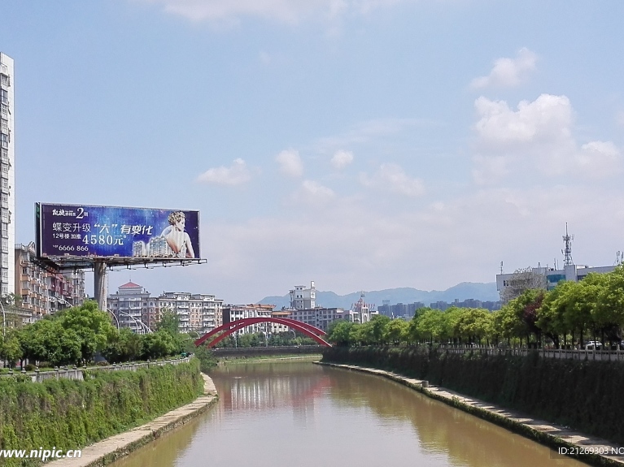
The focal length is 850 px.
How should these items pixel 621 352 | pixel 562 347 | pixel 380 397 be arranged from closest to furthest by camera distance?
pixel 621 352 → pixel 562 347 → pixel 380 397

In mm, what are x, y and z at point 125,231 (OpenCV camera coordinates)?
(-9782, -86, 44920)

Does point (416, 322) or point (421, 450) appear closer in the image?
point (421, 450)

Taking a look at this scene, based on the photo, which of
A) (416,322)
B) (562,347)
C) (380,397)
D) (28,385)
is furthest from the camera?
(416,322)

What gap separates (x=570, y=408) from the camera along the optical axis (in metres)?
30.5

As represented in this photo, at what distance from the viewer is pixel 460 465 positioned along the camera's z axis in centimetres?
2749

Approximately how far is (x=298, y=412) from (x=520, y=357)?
14408mm

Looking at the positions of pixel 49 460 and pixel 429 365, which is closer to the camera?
pixel 49 460

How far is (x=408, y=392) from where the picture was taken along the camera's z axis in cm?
5587

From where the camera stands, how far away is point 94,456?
1012 inches

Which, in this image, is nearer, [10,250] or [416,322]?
[10,250]

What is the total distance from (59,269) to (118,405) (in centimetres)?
1444

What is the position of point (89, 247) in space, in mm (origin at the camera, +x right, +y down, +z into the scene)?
(-11361, 705, 43634)

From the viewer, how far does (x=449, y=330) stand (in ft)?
203

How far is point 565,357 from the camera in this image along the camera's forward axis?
3340 cm

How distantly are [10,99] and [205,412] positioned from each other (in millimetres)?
25591

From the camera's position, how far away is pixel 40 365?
120ft

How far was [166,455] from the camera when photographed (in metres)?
30.3

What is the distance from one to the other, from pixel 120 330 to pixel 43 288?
1933 centimetres

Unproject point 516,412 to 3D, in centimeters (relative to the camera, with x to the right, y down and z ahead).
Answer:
(868, 764, 3608)

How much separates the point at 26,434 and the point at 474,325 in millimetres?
36104

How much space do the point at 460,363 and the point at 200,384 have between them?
18.6 metres

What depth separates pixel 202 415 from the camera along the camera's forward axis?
4520 cm
